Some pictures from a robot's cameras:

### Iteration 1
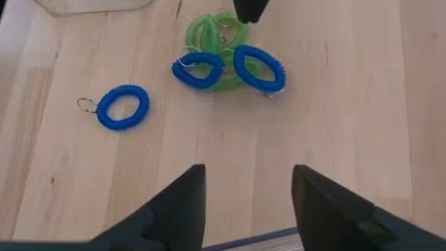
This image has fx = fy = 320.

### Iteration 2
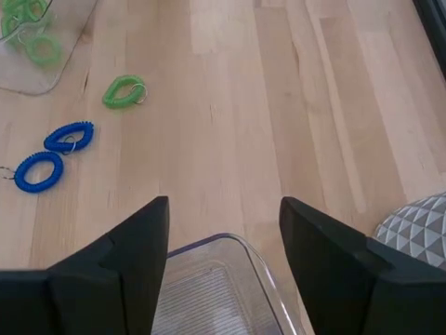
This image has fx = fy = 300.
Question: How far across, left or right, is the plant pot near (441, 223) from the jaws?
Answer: 180 millimeters right

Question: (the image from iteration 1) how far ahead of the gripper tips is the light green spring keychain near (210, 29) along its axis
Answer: 264 millimeters

